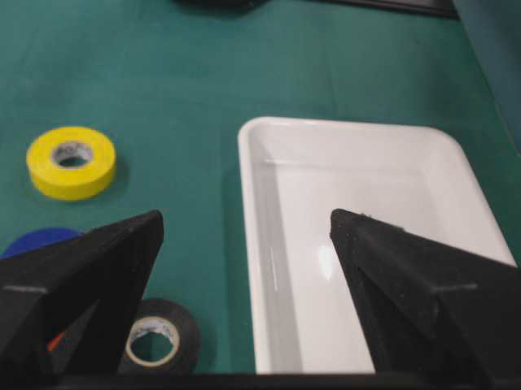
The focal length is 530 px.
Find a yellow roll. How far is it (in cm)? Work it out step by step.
Location: (60, 182)
Edge pixels: (27, 163), (115, 163)
Apparent size = 115 - 27 = 88 px
Real size ≈ 7.1 cm
Depth = focal length × real size / apparent size = 530 × 7.1 / 88 = 42.8 cm
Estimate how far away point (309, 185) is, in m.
0.50
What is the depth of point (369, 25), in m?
0.72
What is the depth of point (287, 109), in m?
0.57
